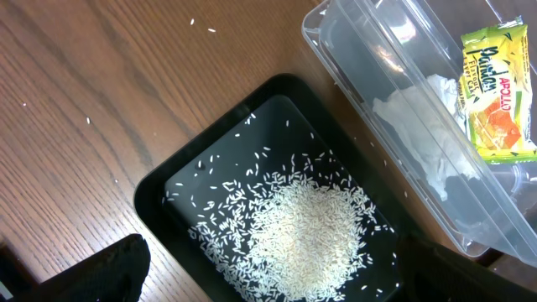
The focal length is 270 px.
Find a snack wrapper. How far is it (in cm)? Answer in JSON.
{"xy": [495, 84], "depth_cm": 25.4}
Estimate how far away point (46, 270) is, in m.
0.253
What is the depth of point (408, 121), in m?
0.252
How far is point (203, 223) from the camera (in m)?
0.271
